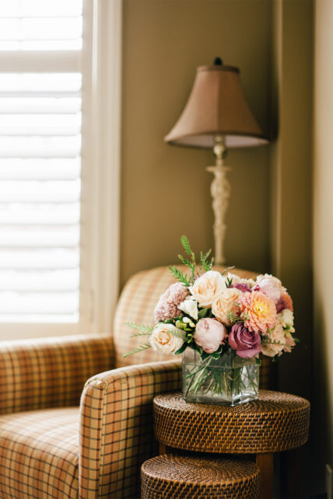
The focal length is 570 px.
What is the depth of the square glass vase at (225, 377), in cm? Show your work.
Edge pixels: (182, 377), (259, 377)
True size ≈ 21.4 cm
Size in pixels = 259 - 182 = 77 px
Depth = focal length × true size / size in pixels = 570 × 21.4 / 77 = 158.4 cm
